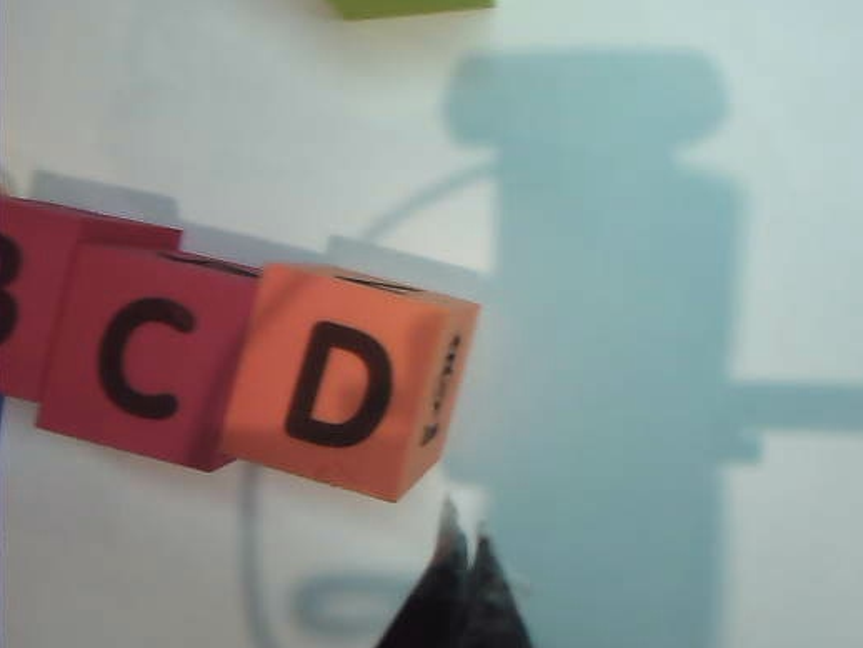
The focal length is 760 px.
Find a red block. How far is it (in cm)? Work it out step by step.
Pixel: (154, 322)
Opposite edges: (57, 331), (233, 369)
Apparent size = sqrt((233 - 57)**2 + (369 - 331)**2) = 180 px
True size ~ 4.9 cm
Depth = focal length * true size / apparent size = 760 * 4.9 / 180 = 20.7 cm
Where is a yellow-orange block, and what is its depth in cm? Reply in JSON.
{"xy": [350, 372], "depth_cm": 19.4}
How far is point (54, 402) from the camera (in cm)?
20.1
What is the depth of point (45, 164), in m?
0.256
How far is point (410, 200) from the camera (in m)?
0.245
